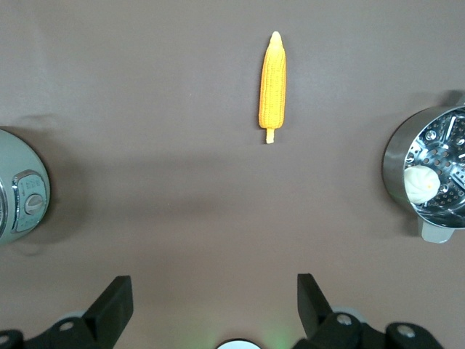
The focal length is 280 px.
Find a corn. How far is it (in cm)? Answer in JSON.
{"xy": [273, 72], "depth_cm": 52.4}
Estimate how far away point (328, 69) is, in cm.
55.7
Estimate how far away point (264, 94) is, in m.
0.540
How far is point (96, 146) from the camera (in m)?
0.599
